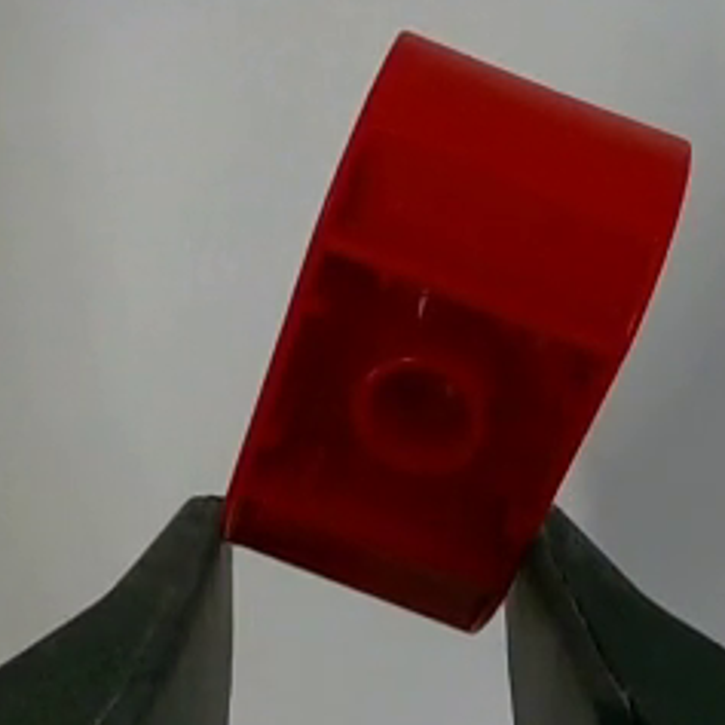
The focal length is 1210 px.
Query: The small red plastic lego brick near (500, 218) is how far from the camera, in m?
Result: Maybe 0.113 m.
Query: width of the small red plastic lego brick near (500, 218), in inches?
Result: I'd estimate 1.2 in.
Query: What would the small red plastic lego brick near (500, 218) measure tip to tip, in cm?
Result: I make the small red plastic lego brick near (500, 218) about 5.8 cm.
